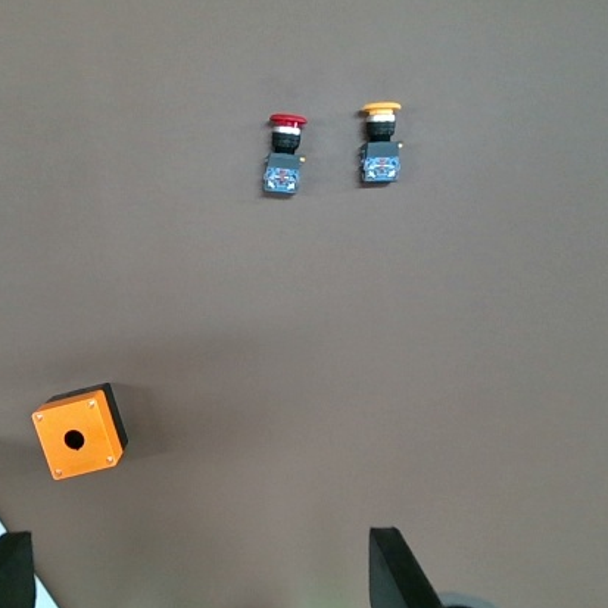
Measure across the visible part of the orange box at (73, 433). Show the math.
Actual size ≈ 8.6 cm
Edge pixels: (42, 444), (120, 419)
Size in pixels = √((120 − 42)² + (444 − 419)²) = 82 px
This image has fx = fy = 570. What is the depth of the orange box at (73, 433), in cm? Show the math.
Distance from the camera = focal length × actual size ÷ size in pixels = 570 × 8.6 ÷ 82 = 59.8 cm
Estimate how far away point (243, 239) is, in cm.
61.7
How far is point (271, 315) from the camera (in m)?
0.631
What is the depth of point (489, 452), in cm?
65.4
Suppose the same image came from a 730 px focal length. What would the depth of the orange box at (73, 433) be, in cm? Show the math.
Distance from the camera = focal length × actual size ÷ size in pixels = 730 × 8.6 ÷ 82 = 76.6 cm
